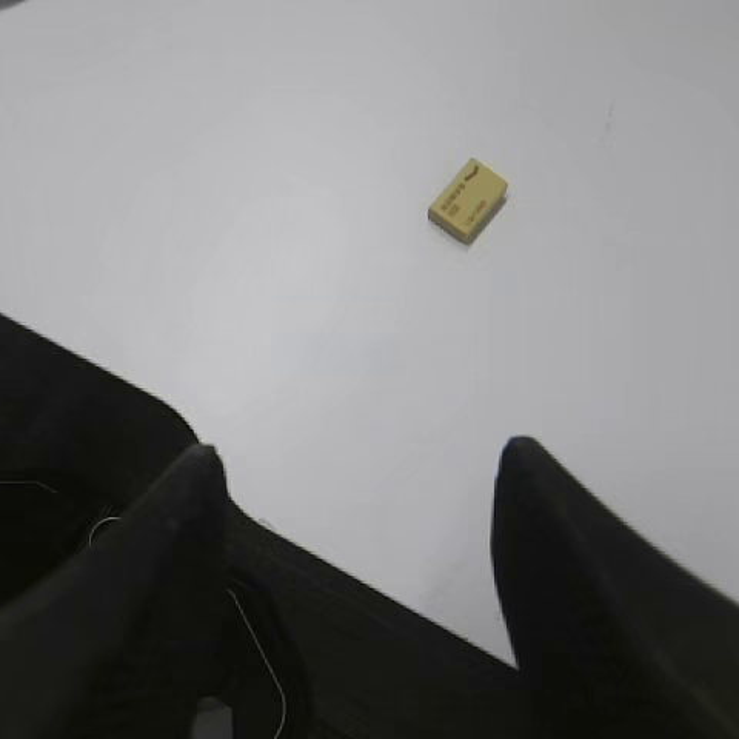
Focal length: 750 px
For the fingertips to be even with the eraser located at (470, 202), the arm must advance 22.4 cm.
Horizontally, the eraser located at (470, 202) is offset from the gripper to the right.
